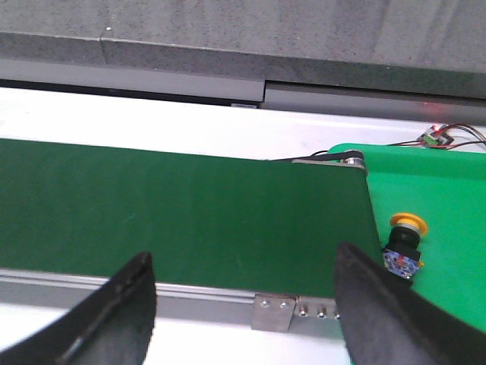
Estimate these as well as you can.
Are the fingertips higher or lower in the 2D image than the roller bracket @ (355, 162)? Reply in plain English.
The fingertips are lower in the 2D image.

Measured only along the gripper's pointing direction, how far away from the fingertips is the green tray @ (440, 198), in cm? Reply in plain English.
The green tray @ (440, 198) lies ahead of the gripper tips, along the gripper axis, by 32.5 cm.

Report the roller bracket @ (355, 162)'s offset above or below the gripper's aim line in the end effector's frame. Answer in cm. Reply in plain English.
The gripper's vertical error to the roller bracket @ (355, 162), expressed in its own frame, is 5.8 cm down.

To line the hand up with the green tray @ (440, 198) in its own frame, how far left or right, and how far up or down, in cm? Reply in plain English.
To center the green tray @ (440, 198) on the tool axis, the gripper moves 23.9 cm to the right and 11.8 cm down.

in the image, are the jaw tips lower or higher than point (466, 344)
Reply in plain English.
In the image, the jaw tips appear higher than point (466, 344).

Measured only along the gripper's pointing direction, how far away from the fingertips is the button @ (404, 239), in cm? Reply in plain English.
The button @ (404, 239) lies ahead of the gripper tips, along the gripper axis, by 23.7 cm.

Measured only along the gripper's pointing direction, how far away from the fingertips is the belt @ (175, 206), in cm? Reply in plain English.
The belt @ (175, 206) lies ahead of the gripper tips, along the gripper axis, by 21.8 cm.

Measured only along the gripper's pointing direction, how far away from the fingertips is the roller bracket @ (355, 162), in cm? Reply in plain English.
The roller bracket @ (355, 162) lies ahead of the gripper tips, along the gripper axis, by 28.2 cm.

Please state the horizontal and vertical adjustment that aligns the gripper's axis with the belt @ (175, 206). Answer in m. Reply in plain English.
To center the belt @ (175, 206) on the tool axis, the gripper moves 0.065 m to the left and 0.080 m down.

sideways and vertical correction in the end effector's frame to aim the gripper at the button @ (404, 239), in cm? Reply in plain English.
To line the gripper up with the button @ (404, 239) in its own frame, it should move 16.1 cm to the right and 12.5 cm down.

